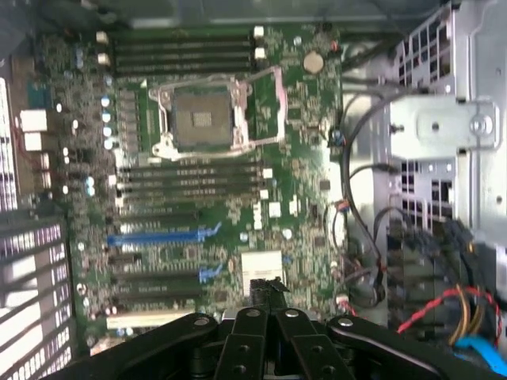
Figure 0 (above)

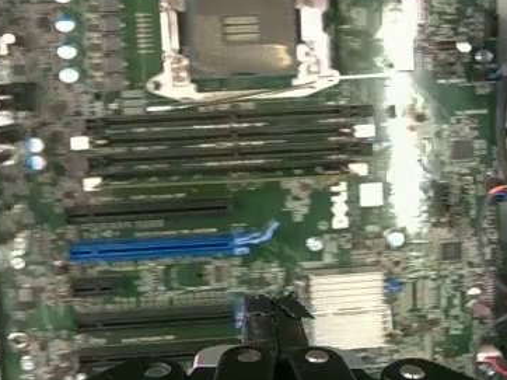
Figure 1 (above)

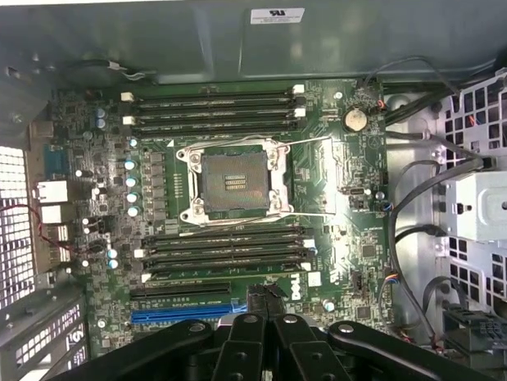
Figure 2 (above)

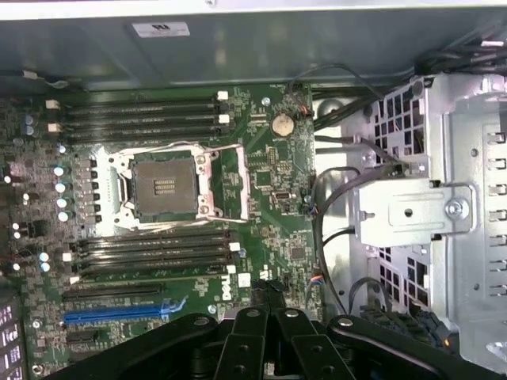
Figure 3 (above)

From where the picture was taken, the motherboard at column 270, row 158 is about 12 inches away.
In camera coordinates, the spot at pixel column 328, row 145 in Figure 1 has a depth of 12 inches.
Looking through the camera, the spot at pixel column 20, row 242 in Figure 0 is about 10 inches away.
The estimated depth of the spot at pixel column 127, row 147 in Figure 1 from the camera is 12 inches.
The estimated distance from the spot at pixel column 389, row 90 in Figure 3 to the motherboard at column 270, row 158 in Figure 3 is 5 inches.
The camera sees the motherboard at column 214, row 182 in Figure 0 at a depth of 12 inches.
